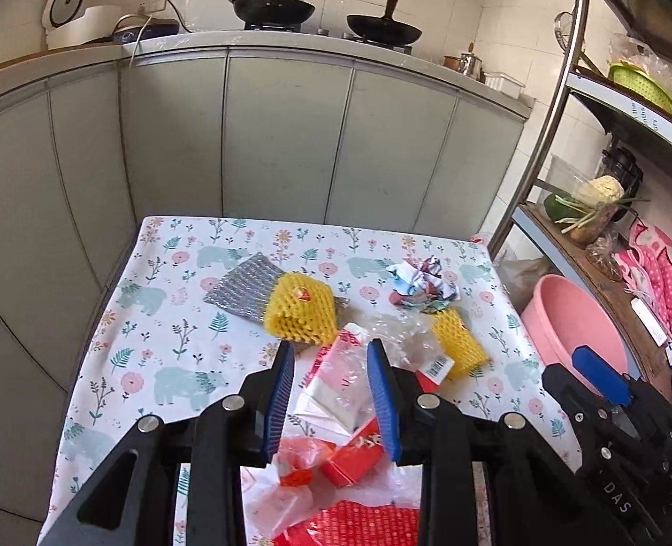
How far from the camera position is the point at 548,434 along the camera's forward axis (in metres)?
0.215

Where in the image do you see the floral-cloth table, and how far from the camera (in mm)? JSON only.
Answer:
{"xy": [171, 333], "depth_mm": 241}

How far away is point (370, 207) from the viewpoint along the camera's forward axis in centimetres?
114.4

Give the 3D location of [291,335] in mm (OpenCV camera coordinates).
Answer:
(-37, 51, 232)

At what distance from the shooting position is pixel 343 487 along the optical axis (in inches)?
6.76

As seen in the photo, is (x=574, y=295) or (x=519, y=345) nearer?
(x=519, y=345)

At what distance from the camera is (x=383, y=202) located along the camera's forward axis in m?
1.135

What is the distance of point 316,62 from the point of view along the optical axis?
0.727 metres

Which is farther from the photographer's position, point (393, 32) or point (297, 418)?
point (393, 32)

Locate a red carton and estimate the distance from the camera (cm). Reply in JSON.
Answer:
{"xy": [353, 460], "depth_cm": 15.7}

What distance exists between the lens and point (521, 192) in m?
0.616

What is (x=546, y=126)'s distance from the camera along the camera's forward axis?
1.638 ft

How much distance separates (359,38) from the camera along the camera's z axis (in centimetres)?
91.2

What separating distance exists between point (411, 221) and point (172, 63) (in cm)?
112.0

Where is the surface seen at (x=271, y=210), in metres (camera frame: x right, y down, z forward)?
(-0.246, -0.239, 1.072)

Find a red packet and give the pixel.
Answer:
(349, 537)

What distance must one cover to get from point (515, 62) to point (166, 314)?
158.8 centimetres

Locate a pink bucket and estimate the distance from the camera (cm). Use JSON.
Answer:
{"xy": [574, 319], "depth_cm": 39.6}

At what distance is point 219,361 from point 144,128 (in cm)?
92.9

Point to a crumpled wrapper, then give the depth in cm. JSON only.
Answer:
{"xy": [422, 281], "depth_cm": 28.9}

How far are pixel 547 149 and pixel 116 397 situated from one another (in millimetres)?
894

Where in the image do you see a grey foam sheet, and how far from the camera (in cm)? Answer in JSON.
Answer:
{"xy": [241, 288], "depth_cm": 29.1}
